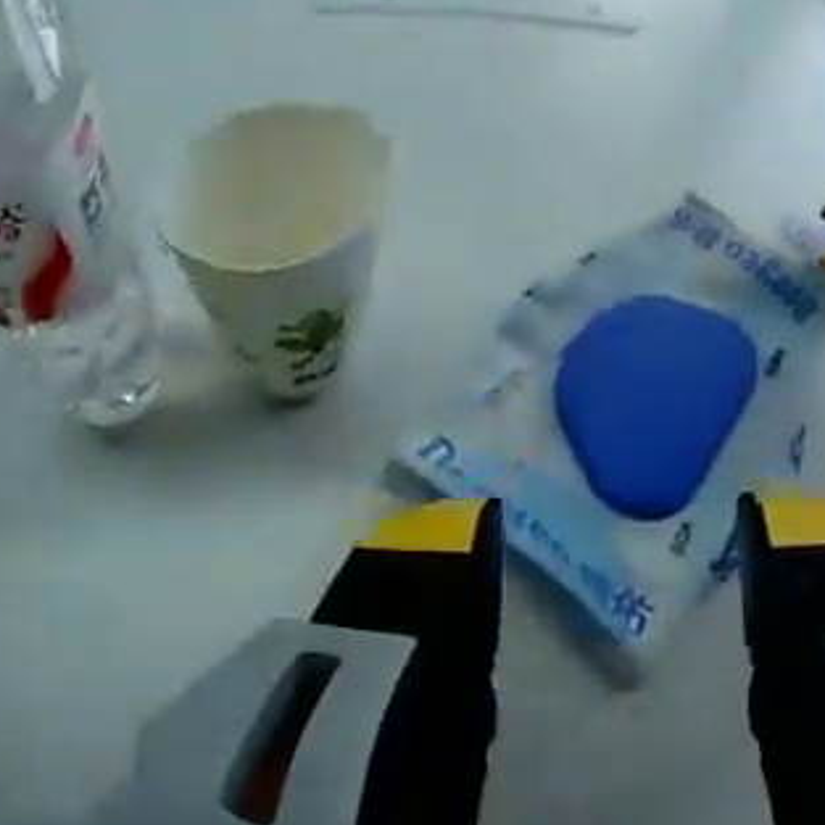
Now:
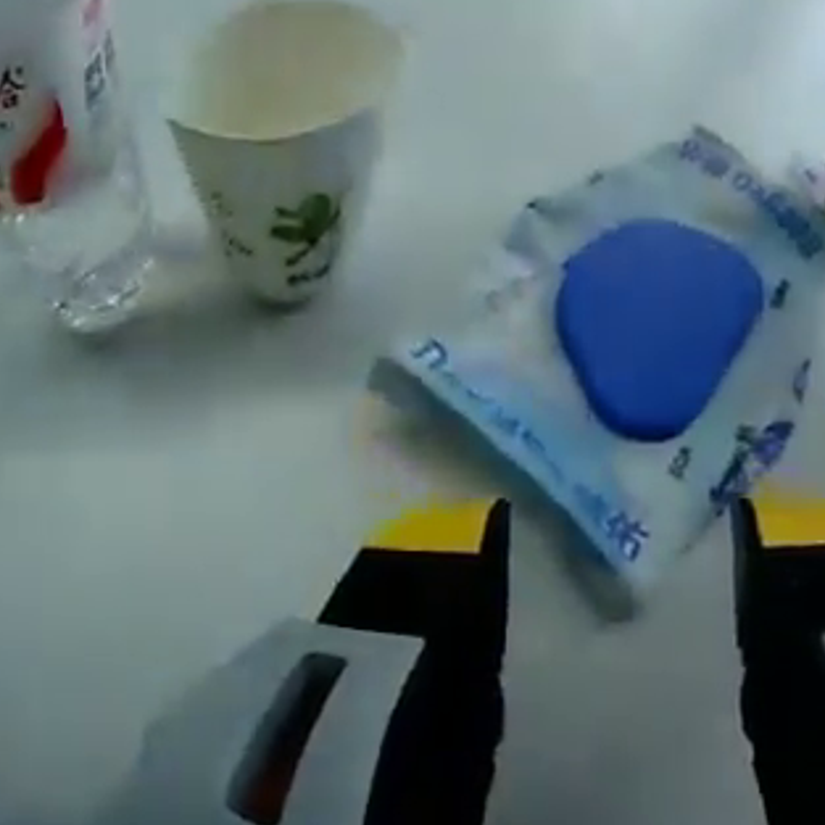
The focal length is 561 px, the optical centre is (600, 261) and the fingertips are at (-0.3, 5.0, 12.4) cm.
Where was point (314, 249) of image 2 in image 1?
[320, 354]
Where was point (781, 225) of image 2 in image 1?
[775, 292]
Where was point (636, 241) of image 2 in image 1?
[631, 319]
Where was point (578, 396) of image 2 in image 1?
[580, 481]
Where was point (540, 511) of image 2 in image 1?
[546, 594]
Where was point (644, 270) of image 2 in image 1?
[640, 349]
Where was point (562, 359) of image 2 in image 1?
[564, 446]
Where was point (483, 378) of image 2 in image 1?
[489, 472]
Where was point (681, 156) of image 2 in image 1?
[673, 227]
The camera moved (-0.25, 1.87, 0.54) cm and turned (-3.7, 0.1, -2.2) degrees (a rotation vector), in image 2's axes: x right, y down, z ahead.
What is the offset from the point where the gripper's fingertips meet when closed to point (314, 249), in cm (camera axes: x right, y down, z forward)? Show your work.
Match in image 1: (320, 354)
Lens distortion: too large to triangulate
Estimated depth ≈ 15.0 cm
Right of the camera ≈ -8.4 cm
Down from the camera ≈ -0.4 cm
Offset = (right, down, depth) - fingertips = (-8.4, -0.4, 15.0) - (-0.3, 5.0, 12.4) = (-8.1, -5.4, 2.6) cm
Is that point where the fingertips would close? no
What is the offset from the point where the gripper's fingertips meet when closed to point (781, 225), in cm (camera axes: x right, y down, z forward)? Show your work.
Match in image 1: (775, 292)
Lens distortion: too large to triangulate
Estimated depth ≈ 26.7 cm
Right of the camera ≈ 8.9 cm
Down from the camera ≈ -1.8 cm
Offset = (right, down, depth) - fingertips = (8.9, -1.8, 26.7) - (-0.3, 5.0, 12.4) = (9.2, -6.8, 14.3) cm
Is that point where the fingertips would close? no
